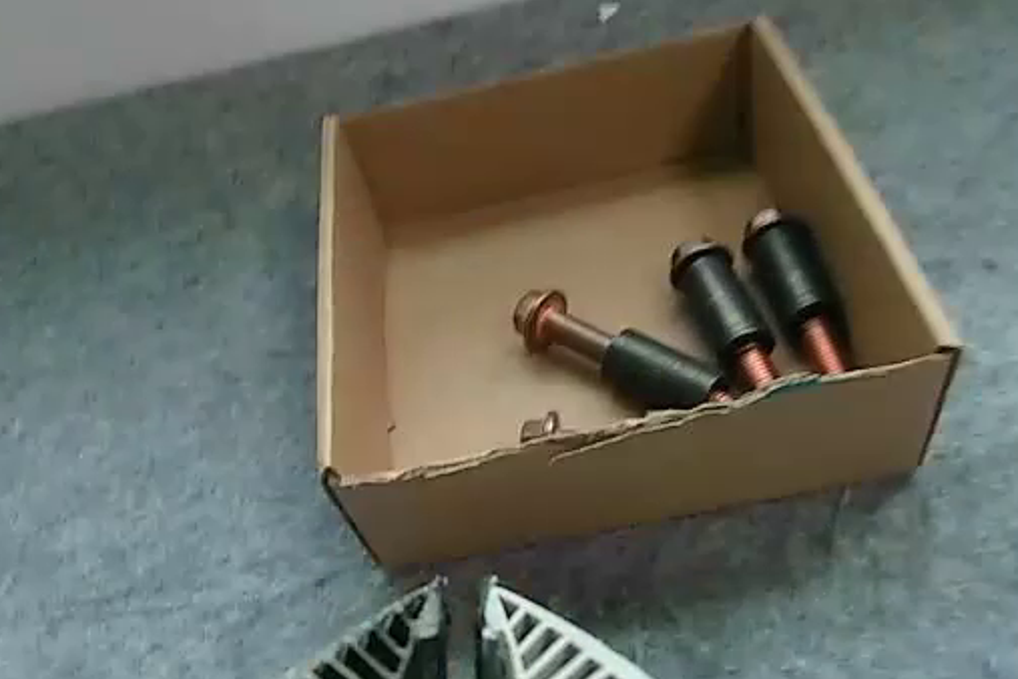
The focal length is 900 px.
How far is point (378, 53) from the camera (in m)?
0.426
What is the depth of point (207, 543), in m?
0.279
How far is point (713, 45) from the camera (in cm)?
29.8
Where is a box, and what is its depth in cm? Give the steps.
Location: (641, 477)
Endpoints: (317, 343), (900, 233)
Apparent size = √((900 − 317)² + (343 − 233)²) = 593 px
Physical size ≈ 15.1 cm
Depth = focal length × physical size ÷ apparent size = 900 × 15.1 ÷ 593 = 22.9 cm
